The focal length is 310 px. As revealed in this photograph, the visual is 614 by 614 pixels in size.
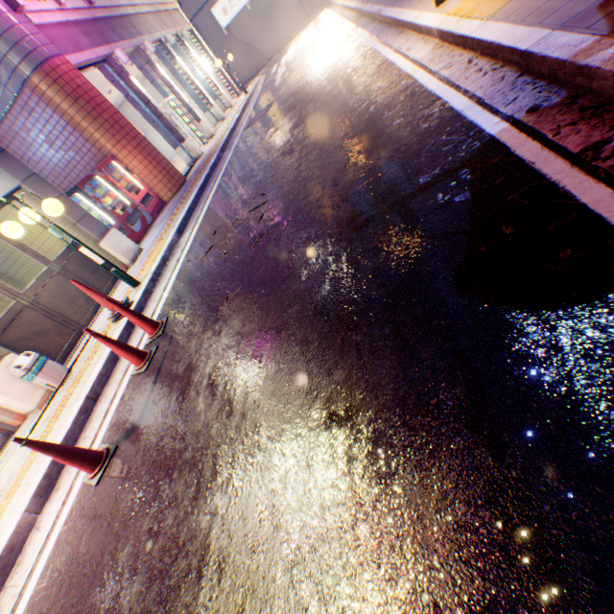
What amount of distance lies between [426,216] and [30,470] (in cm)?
552

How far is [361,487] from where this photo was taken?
5.26ft

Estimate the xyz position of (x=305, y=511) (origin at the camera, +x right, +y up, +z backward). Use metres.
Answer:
(-0.01, -1.14, -1.70)

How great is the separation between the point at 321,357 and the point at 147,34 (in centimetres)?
1882

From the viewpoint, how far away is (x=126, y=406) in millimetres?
3848

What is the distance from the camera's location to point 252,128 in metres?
11.0

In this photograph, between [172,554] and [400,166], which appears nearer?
[172,554]

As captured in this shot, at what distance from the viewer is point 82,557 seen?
2.62m

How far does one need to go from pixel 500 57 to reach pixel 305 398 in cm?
396

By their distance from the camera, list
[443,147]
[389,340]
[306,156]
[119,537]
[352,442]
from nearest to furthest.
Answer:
1. [352,442]
2. [389,340]
3. [119,537]
4. [443,147]
5. [306,156]

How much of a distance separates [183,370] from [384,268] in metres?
2.49

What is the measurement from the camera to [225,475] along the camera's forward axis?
221 cm

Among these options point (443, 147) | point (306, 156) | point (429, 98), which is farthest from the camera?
point (306, 156)

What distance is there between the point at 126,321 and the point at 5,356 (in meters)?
2.00

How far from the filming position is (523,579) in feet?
3.58

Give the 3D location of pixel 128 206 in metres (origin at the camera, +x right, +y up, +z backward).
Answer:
(-5.60, 3.14, -9.61)

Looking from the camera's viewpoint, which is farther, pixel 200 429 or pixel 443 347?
pixel 200 429

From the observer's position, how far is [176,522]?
7.30 ft

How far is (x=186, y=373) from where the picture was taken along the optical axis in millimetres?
3416

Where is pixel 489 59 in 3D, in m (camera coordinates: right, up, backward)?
(2.04, 2.77, -3.42)

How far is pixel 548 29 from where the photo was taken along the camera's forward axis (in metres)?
2.72

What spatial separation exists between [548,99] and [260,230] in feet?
11.3

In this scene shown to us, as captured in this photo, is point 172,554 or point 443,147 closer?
point 172,554
